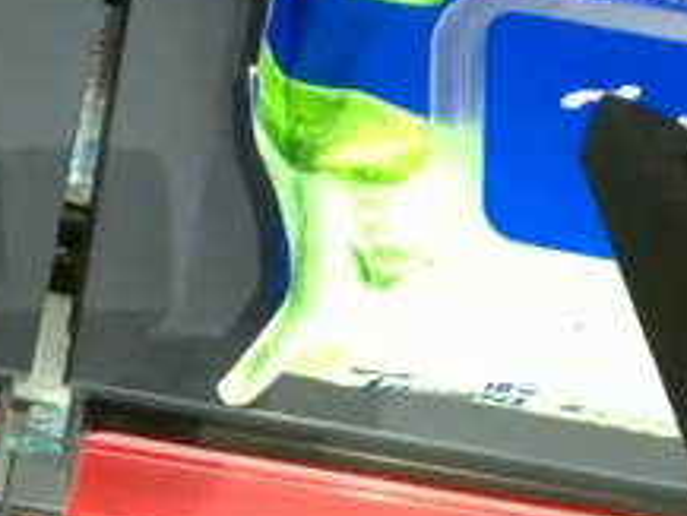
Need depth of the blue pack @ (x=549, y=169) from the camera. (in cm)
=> Looks like 23.9 centimetres.
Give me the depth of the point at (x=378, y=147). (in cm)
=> 23.2 centimetres, roughly.
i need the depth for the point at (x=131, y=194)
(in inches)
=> 10.0 inches.
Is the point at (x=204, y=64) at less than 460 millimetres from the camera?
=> yes
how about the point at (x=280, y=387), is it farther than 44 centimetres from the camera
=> no
